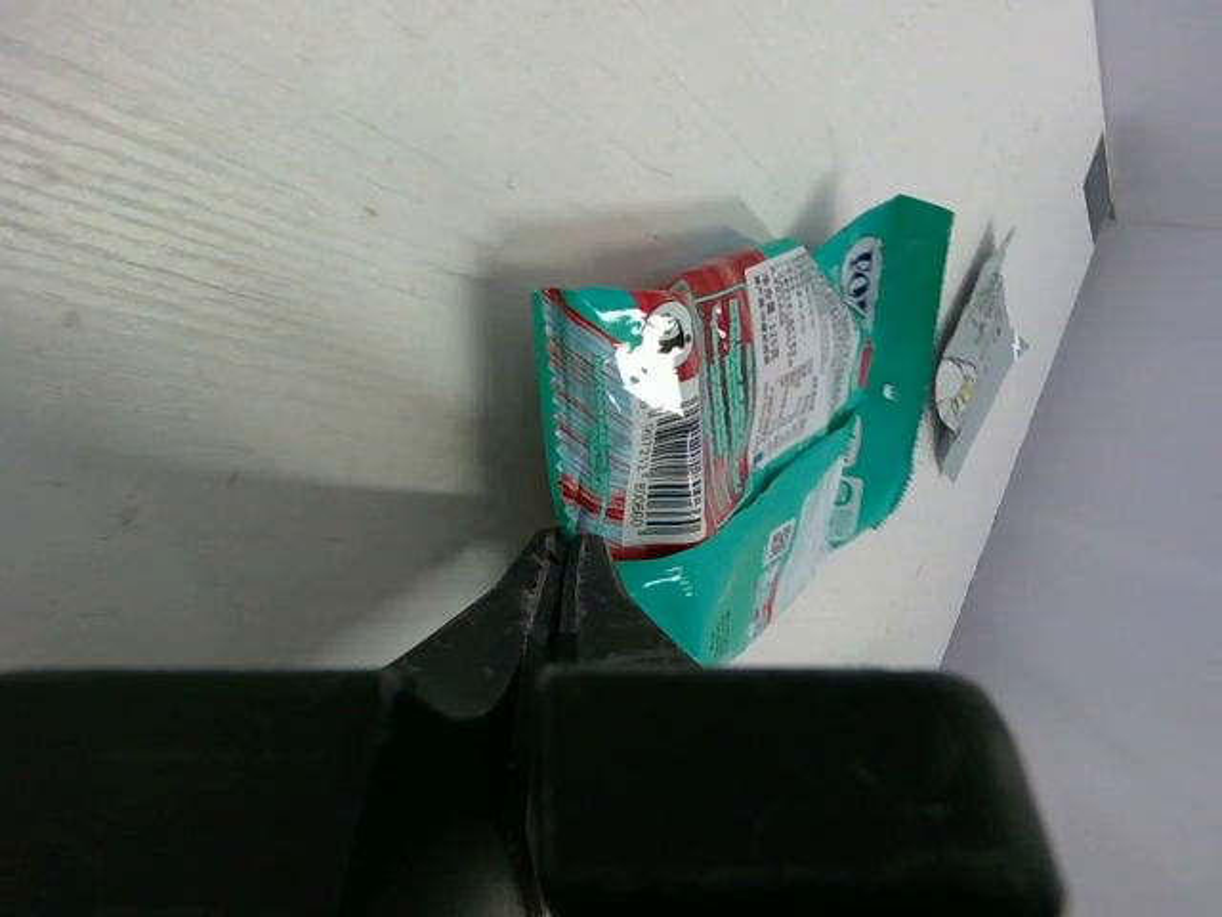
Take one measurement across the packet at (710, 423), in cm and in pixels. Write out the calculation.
Actual size ≈ 5.4 cm
Opposite edges: (680, 276), (730, 517)
Apparent size = √((730 − 680)² + (517 − 276)²) = 246 px
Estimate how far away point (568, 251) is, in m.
0.146
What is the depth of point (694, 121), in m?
0.162
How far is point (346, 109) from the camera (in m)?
0.105
